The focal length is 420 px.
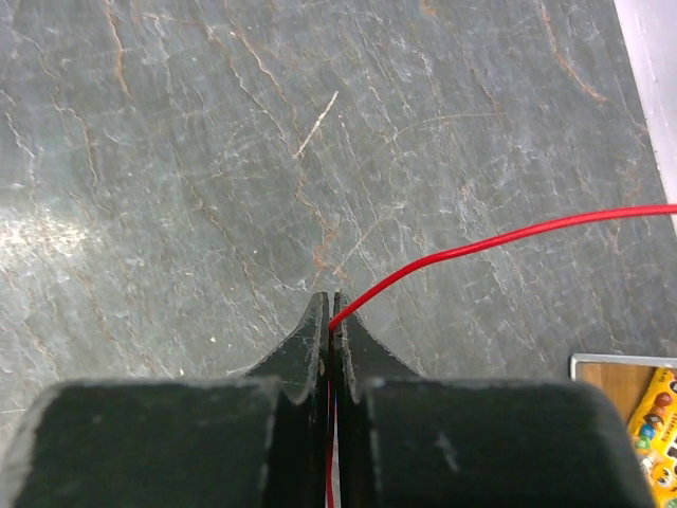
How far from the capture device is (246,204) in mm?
283

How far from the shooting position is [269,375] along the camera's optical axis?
8.0cm

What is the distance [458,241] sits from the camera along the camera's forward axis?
0.339 m

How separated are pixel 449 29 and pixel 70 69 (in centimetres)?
31.0

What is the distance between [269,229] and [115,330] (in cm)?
11.3

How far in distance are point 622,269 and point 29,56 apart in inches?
20.14

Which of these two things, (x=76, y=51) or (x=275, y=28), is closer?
(x=76, y=51)

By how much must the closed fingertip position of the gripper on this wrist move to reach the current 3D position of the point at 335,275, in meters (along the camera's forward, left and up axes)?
(0.148, -0.002, 0.003)

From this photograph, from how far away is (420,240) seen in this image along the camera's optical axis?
32.7cm

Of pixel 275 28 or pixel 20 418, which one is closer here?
pixel 20 418

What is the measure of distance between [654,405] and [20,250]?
477mm

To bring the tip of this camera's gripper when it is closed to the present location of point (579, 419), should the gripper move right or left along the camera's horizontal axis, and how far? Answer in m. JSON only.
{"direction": "right", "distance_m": 0.021}

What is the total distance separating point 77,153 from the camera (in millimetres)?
252

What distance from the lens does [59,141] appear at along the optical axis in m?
0.250

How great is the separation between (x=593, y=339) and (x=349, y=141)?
0.283 meters

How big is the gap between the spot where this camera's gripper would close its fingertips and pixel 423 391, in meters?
0.116

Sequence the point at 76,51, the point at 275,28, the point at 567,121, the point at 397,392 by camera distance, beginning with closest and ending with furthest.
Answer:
the point at 397,392 → the point at 76,51 → the point at 275,28 → the point at 567,121

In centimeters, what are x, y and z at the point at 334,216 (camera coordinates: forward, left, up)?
(30.5, 0.1, 2.8)

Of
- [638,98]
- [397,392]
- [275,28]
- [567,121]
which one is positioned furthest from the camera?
[638,98]

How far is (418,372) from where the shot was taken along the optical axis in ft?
1.005

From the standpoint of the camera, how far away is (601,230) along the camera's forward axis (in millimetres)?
401

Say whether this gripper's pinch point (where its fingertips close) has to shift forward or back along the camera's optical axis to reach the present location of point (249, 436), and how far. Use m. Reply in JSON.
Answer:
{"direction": "back", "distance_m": 0.118}

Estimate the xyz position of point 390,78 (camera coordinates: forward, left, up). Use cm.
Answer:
(34.4, -4.5, 14.7)

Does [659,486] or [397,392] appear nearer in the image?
[397,392]

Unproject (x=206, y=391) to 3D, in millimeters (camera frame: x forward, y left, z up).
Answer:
(34, 11, -11)

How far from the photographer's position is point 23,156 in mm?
242

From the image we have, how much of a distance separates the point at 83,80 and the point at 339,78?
17.8 cm
